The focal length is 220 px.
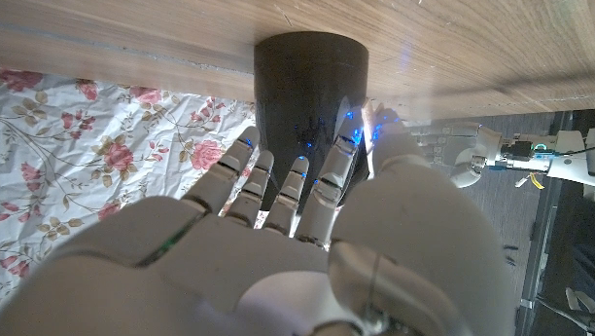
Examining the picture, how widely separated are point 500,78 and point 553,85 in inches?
4.80

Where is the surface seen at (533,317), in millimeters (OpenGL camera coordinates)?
(1728, -1008, -1497)

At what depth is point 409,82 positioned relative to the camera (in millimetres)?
402

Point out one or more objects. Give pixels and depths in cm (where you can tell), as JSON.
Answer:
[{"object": "kettle", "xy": [310, 83], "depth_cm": 24.6}, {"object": "clothespin", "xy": [368, 133]}]

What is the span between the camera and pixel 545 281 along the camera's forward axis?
1441 mm

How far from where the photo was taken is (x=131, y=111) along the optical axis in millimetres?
532

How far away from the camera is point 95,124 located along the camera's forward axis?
1.655ft

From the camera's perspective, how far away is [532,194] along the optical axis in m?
1.473

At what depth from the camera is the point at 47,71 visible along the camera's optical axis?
1.432 feet

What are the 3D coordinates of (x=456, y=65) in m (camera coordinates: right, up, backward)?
(0.231, 0.137, -0.315)

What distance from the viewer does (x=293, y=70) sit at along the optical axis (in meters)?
0.249

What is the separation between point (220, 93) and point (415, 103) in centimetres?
51.5

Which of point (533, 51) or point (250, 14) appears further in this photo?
point (533, 51)

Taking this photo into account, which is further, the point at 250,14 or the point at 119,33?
the point at 119,33

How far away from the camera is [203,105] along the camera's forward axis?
608mm

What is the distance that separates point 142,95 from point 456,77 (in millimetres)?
659

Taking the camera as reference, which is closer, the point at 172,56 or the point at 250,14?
the point at 250,14

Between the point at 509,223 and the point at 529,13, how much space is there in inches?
79.41
